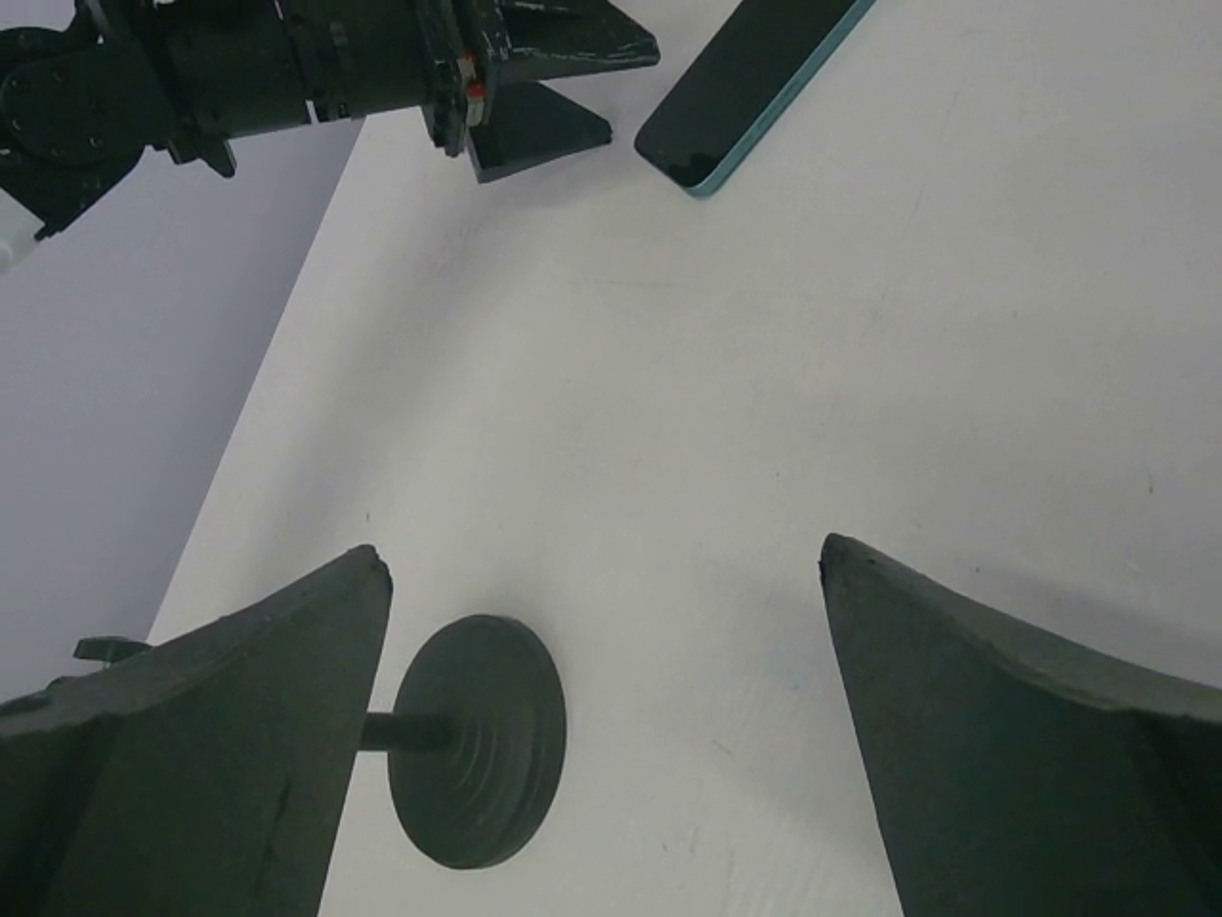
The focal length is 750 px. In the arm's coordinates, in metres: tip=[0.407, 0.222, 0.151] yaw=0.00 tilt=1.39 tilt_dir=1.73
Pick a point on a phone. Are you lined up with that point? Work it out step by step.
Phone: at (774, 42)
Spot straight below the gripper: (881, 659)
Error right in the image ≈ 0.002 m
Error up in the image ≈ 0.287 m
Image right, in the arm's axes = (cos(yaw), sin(yaw)) = (cos(0.00), sin(0.00)) = (1.000, 0.000)
Image up, in the arm's axes = (-sin(yaw), cos(yaw)) = (0.000, 1.000)
Move = error right × image right + error up × image up = 0.002 × (1.000, 0.000) + 0.287 × (0.000, 1.000) = (0.002, 0.287) m
Target = tip + move = (0.407, 0.222) + (0.002, 0.287) = (0.409, 0.509) m
Length of the move = √(0.002² + 0.287²) = 0.287 m
Lined up (within 0.02 m)? 0.287 ≥ 0.02, so no
